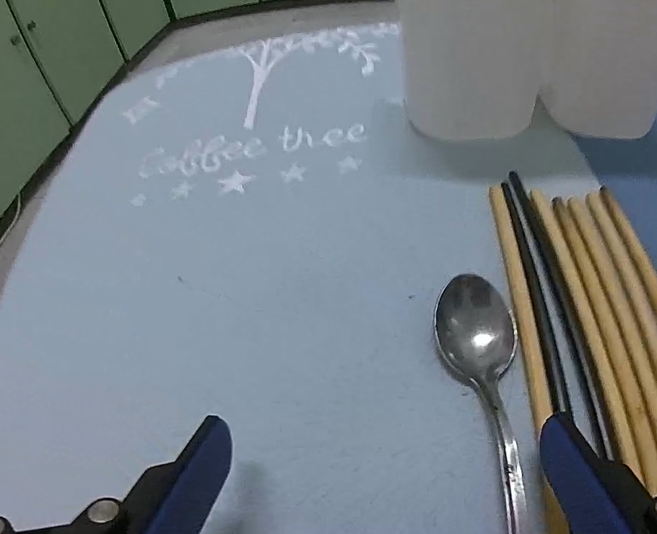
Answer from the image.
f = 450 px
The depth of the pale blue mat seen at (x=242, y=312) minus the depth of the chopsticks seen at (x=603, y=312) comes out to 3.2 centimeters.
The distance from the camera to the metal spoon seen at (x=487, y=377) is 13.3 centimeters.
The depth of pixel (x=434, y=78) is 18.5 centimeters.
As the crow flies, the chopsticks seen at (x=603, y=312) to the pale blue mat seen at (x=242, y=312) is 13.6 centimeters.
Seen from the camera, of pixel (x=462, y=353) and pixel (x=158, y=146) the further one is pixel (x=158, y=146).
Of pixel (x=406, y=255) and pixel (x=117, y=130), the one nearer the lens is pixel (x=406, y=255).
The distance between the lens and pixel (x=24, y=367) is 17.4 centimeters.
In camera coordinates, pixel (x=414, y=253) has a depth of 17.2 centimeters.
